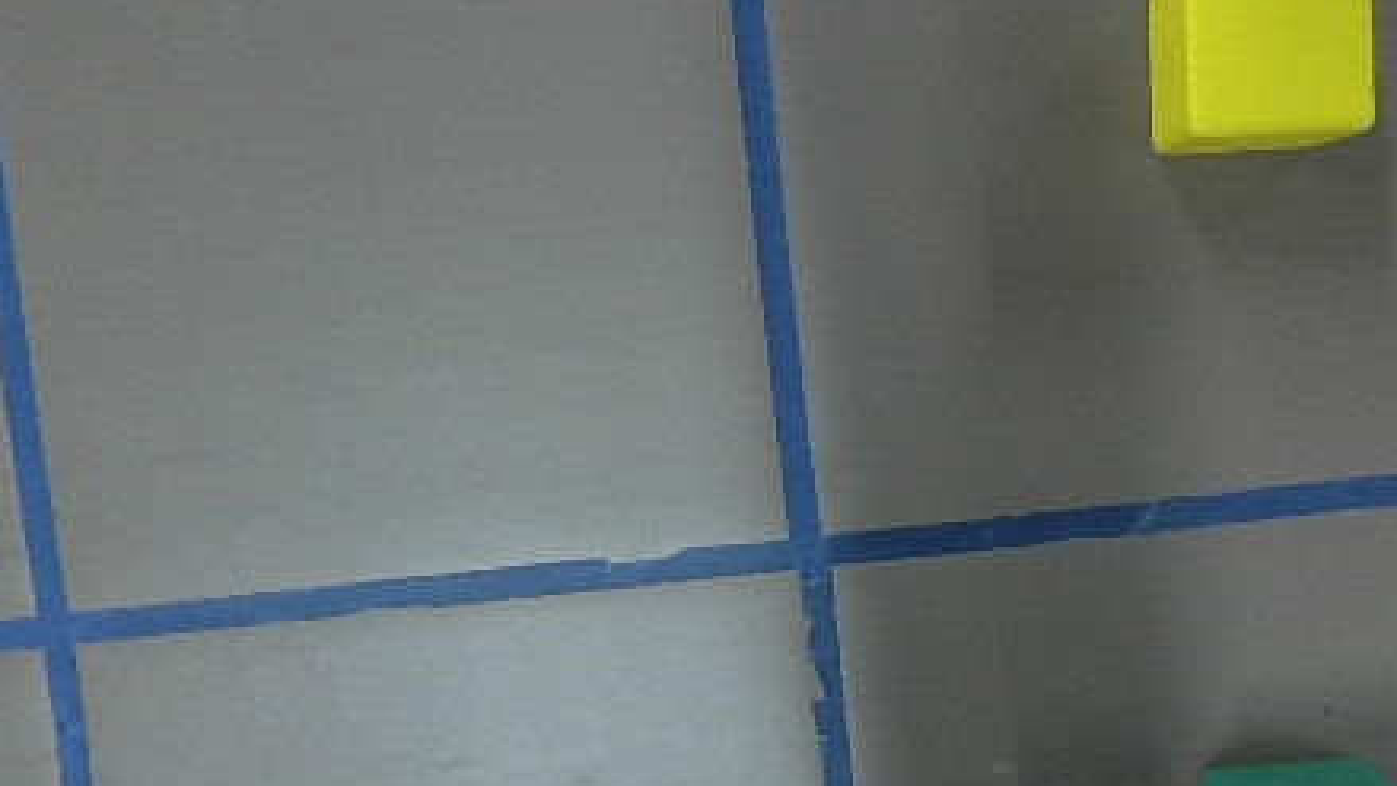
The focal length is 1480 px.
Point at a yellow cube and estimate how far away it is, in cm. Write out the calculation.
Position in the image: (1255, 33)
Opposite edges: (1149, 53), (1371, 43)
Size in the image = sqrt((1371 - 1149)^2 + (53 - 43)^2) = 222 px
Actual size ≈ 6.0 cm
Distance = focal length * actual size / size in the image = 1480 * 6.0 / 222 = 40.0 cm
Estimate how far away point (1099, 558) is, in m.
0.453
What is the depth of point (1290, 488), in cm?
45.0
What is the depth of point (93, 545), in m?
0.463
